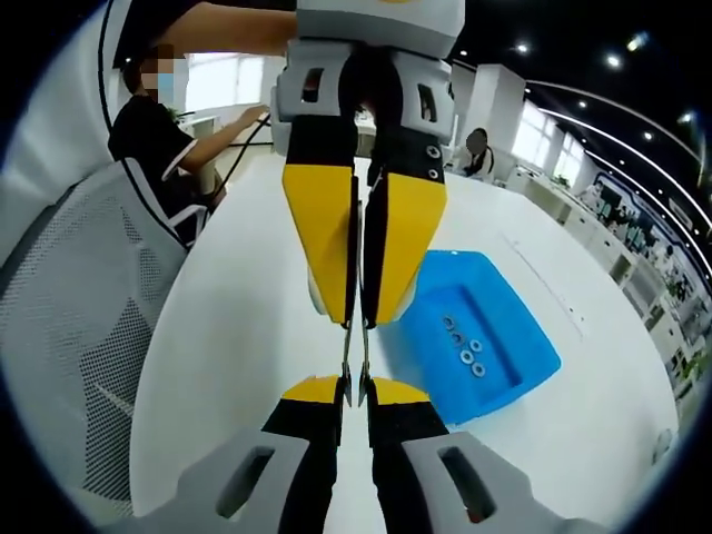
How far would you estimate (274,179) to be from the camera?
475 mm

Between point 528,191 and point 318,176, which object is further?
point 528,191

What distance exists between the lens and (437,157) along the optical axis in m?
0.074

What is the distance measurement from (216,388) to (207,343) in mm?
46

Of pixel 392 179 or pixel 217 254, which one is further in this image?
pixel 217 254

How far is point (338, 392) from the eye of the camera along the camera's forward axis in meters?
0.089

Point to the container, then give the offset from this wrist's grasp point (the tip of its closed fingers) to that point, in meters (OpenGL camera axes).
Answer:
[473,285], offset (0.139, 0.045, -0.144)

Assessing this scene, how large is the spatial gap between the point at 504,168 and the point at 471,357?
3.058 meters

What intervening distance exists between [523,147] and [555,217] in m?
2.247

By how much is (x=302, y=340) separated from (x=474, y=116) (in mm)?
4375

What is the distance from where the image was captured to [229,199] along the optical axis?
379 millimetres

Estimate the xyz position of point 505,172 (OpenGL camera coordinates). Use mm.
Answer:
(1849, 1251, -2350)

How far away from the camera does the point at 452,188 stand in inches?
25.15

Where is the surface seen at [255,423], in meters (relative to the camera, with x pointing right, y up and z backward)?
(-0.074, -0.109, -0.132)

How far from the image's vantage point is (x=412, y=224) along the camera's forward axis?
0.231 feet

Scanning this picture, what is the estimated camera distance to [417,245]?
71mm

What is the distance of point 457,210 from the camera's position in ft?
1.647
